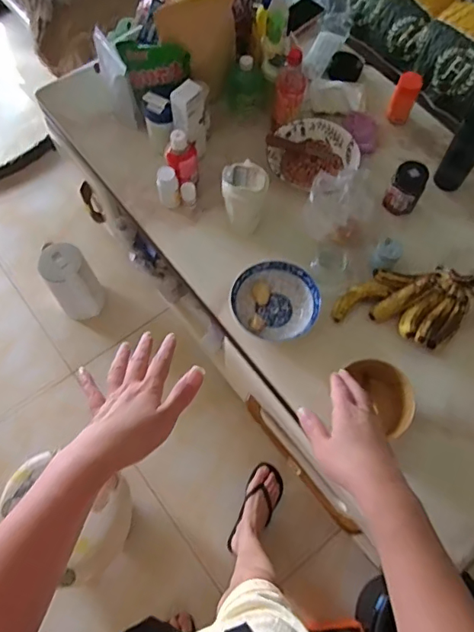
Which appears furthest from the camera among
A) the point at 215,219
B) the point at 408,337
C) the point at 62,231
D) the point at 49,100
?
the point at 62,231

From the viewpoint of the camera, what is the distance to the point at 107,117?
1.116 meters

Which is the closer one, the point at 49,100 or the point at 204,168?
the point at 204,168

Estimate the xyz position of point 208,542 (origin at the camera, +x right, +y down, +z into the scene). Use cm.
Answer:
(-7.4, 58.8, 128.1)

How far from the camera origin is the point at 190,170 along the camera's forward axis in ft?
3.356

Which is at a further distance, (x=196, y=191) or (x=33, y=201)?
(x=33, y=201)

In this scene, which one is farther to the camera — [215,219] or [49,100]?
[49,100]

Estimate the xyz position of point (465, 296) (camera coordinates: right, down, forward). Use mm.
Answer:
(418, -36, 903)

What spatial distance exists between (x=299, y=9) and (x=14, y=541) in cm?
129.2

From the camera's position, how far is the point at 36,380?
137.6 centimetres

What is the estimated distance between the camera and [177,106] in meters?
0.954

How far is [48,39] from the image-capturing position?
142.8 cm

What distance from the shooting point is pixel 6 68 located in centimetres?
203.0

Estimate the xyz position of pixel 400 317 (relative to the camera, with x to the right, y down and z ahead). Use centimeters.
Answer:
(30.7, 0.4, 92.8)

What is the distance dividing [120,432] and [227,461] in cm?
95.1

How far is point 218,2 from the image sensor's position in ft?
3.088

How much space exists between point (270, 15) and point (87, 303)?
82.1cm

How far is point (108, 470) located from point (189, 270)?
2.208 ft

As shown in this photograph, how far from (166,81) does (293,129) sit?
0.284 m

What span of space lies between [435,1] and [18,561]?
5.145ft

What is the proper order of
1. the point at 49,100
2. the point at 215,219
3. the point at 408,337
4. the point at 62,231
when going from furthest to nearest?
1. the point at 62,231
2. the point at 49,100
3. the point at 215,219
4. the point at 408,337

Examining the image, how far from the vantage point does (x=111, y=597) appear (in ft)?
3.968

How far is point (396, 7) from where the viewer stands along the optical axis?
1.336m
